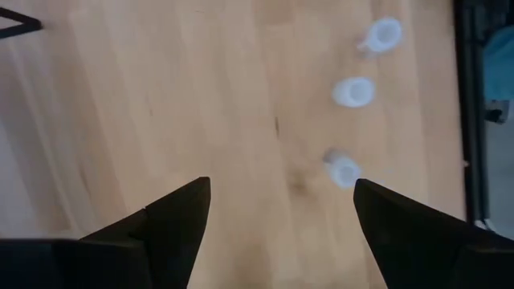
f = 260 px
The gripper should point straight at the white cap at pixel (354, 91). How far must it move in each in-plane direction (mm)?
90 right / 17 up
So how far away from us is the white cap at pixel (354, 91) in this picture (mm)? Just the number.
275
